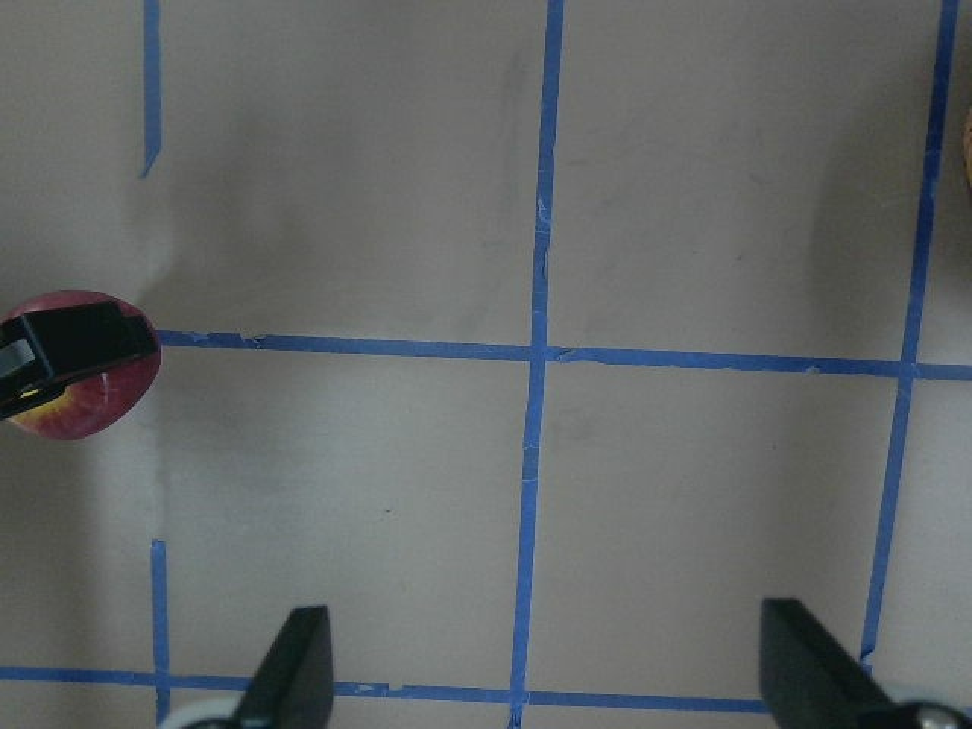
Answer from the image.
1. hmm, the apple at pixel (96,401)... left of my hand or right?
Left
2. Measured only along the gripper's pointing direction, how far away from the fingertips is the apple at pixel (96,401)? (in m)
~0.199 m
